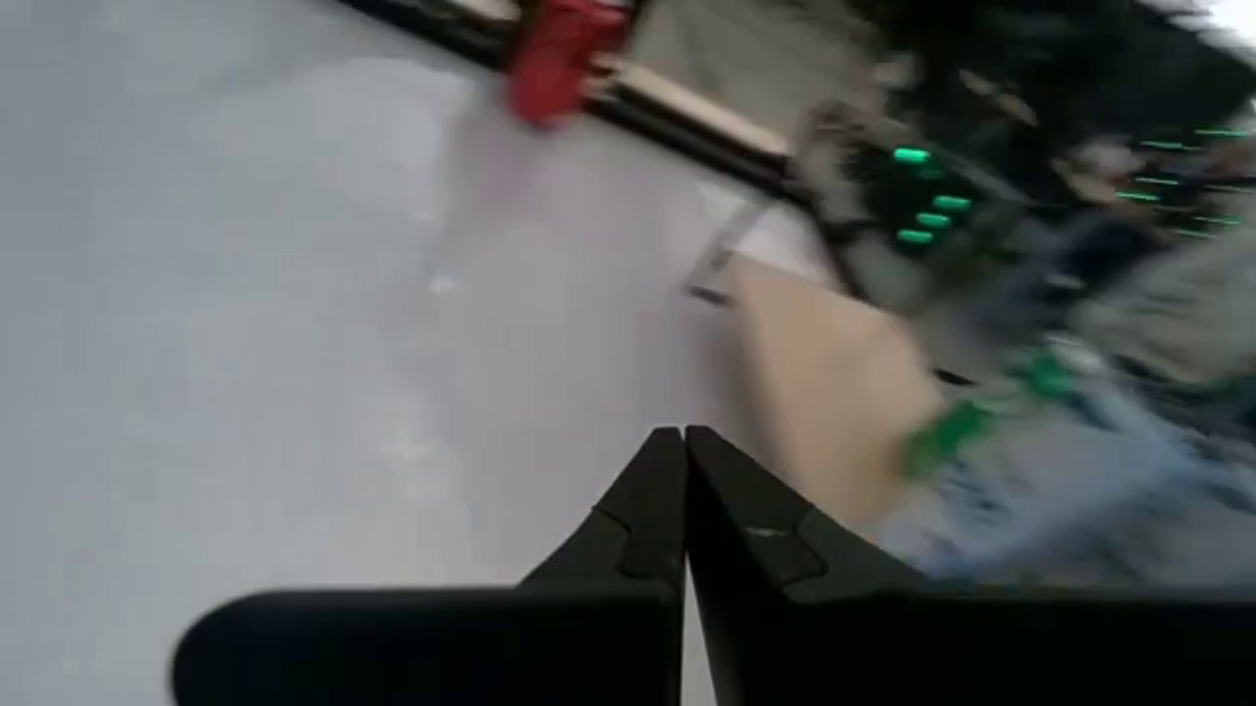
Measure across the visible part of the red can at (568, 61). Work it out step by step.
True size ≈ 6.3 cm
Opposite edges: (523, 43), (594, 72)
Apparent size = √((594 − 523)² + (72 − 43)²) = 77 px
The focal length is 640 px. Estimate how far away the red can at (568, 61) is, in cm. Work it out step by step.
Depth = focal length × true size ÷ apparent size = 640 × 6.3 ÷ 77 = 52.4 cm
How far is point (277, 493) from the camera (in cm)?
26.2
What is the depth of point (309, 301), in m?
0.331
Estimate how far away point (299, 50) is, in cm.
46.9
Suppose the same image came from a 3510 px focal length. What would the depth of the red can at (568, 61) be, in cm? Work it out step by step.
Depth = focal length × true size ÷ apparent size = 3510 × 6.3 ÷ 77 = 287.2 cm
